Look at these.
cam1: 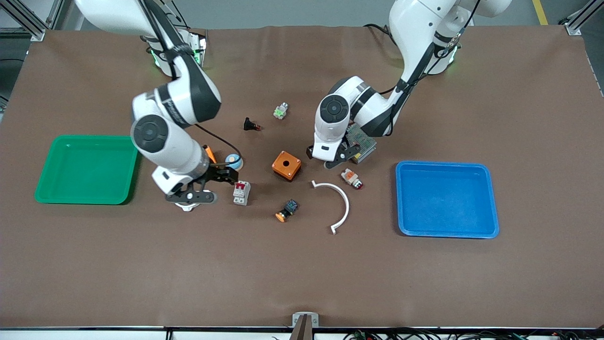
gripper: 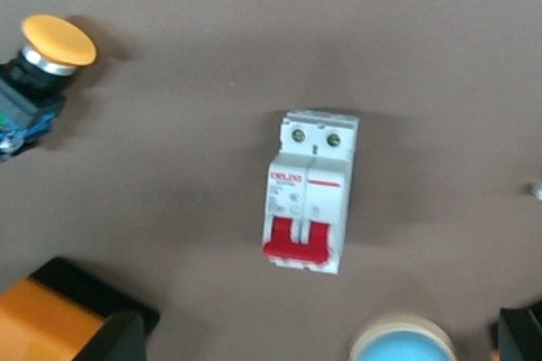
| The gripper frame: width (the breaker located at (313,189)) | 3.9cm. |
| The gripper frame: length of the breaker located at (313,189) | 7.8cm. |
